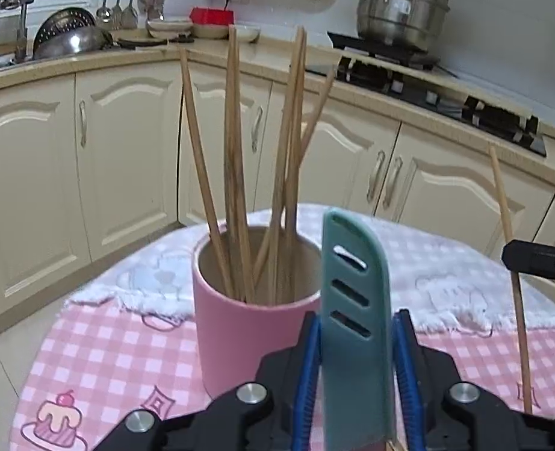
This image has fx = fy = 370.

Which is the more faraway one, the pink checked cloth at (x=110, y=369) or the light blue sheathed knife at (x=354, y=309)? The pink checked cloth.
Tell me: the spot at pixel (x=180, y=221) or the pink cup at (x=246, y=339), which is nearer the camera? The pink cup at (x=246, y=339).
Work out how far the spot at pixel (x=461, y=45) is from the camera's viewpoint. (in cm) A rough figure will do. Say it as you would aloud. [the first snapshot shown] One hundred thirteen centimetres.
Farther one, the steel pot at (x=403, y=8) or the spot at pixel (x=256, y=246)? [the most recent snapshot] The steel pot at (x=403, y=8).
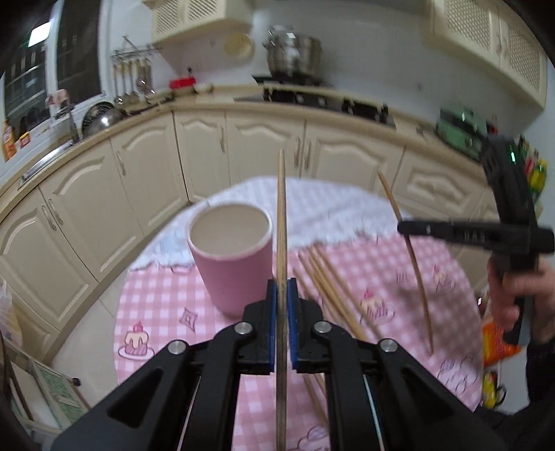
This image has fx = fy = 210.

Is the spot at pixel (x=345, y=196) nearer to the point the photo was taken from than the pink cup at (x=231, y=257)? No.
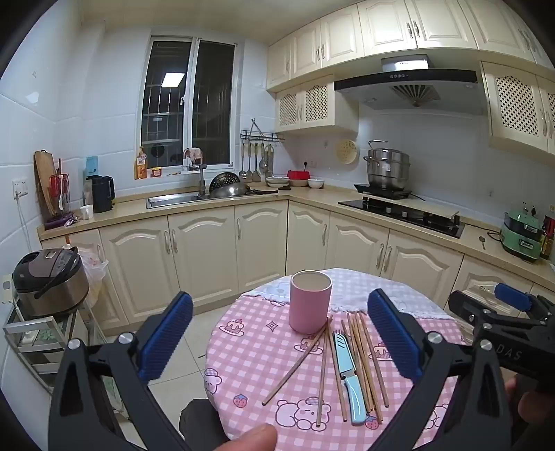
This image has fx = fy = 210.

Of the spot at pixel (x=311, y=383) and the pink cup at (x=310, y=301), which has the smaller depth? The spot at pixel (x=311, y=383).
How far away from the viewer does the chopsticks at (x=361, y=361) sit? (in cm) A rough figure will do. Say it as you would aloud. Thirty-two centimetres.
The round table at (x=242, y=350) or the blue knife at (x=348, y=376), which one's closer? The blue knife.
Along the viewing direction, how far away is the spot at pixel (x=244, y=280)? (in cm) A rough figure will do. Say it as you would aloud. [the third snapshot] One hundred fifty-three centimetres.
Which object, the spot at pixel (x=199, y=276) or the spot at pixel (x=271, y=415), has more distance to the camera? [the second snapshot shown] The spot at pixel (x=199, y=276).
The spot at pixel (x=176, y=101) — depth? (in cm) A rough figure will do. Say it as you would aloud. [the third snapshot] One hundred forty-one centimetres.
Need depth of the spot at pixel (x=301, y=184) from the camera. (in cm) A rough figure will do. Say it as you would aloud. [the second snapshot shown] Forty-five centimetres.
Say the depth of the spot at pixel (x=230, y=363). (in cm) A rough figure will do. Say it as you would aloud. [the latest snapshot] Thirty-two centimetres.
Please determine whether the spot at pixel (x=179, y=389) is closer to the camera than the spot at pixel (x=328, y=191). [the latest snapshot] Yes.
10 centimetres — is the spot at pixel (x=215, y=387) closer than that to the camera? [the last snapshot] No.
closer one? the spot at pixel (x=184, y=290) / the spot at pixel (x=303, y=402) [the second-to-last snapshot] The spot at pixel (x=303, y=402).
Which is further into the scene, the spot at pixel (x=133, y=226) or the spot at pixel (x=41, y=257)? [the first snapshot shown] The spot at pixel (x=133, y=226).
